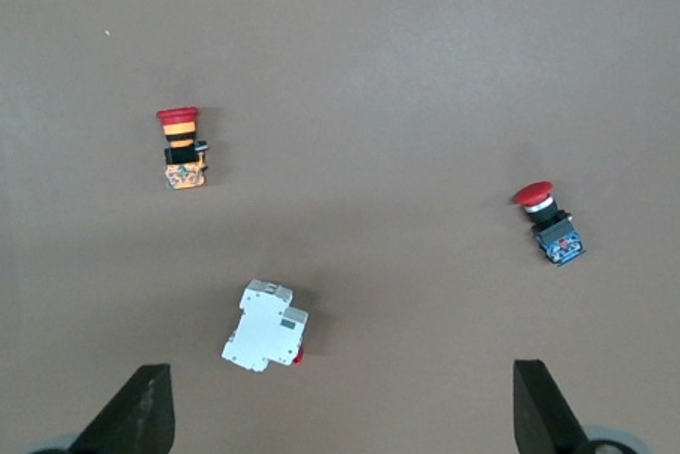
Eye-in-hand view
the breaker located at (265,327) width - 6.5 centimetres.
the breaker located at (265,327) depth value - 55.5 centimetres.
